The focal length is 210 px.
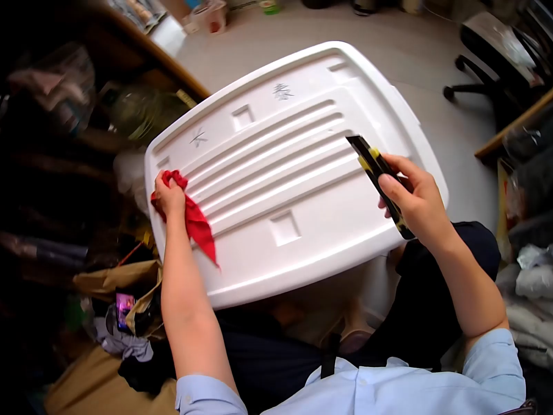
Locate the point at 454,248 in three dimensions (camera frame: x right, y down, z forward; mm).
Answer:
(204, 47, 176)

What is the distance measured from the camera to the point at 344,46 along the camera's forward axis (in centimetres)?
38.7

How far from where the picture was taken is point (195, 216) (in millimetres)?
465

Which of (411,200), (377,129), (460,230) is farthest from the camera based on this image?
(377,129)

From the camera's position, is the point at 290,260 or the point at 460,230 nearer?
the point at 460,230

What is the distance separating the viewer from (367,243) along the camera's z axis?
34.3 centimetres

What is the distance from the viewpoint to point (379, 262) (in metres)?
0.730

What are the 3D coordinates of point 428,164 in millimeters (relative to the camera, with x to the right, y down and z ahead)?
(283, -84, 317)

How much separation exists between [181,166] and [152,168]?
109 mm

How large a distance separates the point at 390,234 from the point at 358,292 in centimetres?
49.8

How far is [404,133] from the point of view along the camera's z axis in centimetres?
35.0

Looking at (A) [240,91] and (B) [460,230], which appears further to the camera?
(A) [240,91]

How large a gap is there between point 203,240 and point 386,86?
20.80 inches

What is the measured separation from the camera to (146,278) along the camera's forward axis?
508mm

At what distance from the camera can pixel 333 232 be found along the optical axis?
385mm

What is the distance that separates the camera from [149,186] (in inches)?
20.34

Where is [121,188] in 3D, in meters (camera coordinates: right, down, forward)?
(-0.683, -0.087, 0.739)

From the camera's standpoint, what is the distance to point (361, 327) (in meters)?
0.527

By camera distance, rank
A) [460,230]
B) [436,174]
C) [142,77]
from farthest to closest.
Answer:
[142,77] > [436,174] > [460,230]

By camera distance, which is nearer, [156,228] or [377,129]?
[377,129]

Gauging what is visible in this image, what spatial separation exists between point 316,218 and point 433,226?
235 mm

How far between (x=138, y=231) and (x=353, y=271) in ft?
3.385

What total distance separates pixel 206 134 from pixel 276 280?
0.387 meters
